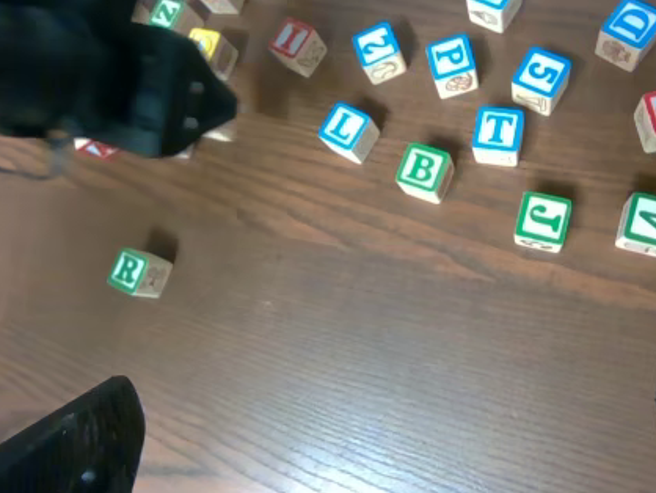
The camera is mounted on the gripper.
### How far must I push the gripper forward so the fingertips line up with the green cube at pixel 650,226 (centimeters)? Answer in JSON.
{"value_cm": 20.1}

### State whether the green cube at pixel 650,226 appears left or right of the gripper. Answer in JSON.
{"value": "right"}

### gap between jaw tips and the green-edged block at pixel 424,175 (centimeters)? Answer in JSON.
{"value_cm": 25.9}

